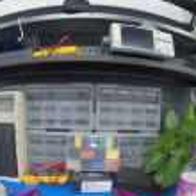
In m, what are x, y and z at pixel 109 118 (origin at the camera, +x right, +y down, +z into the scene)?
(0.045, 0.077, 0.600)

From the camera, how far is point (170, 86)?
79.8 cm

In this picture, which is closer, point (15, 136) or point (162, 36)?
point (162, 36)

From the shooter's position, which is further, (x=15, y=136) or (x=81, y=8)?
(x=81, y=8)

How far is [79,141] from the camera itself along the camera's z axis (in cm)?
54.8

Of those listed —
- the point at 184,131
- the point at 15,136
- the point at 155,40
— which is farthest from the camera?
the point at 15,136

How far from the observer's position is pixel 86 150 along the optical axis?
54.0cm

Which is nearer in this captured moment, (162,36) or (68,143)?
(162,36)

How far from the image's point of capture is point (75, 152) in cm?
53.6

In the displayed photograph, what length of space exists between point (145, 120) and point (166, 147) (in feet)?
0.522

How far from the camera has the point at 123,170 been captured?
0.515 m

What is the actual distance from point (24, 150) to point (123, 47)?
1.669 ft

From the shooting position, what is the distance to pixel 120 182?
451mm

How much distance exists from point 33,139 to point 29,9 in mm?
736

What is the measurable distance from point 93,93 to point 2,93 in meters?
0.339

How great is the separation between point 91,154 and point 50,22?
566 millimetres

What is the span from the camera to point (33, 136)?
22.84 inches

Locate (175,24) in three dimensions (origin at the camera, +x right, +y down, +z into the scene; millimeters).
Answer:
(518, -509, 832)

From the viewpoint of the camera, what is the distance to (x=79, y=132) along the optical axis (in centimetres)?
58.8

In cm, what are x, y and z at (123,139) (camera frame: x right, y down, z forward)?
(10.6, 16.2, 60.2)

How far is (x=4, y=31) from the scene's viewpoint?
0.594 metres

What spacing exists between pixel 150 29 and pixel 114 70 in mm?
247

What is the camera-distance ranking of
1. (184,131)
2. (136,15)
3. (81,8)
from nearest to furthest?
(184,131) < (81,8) < (136,15)
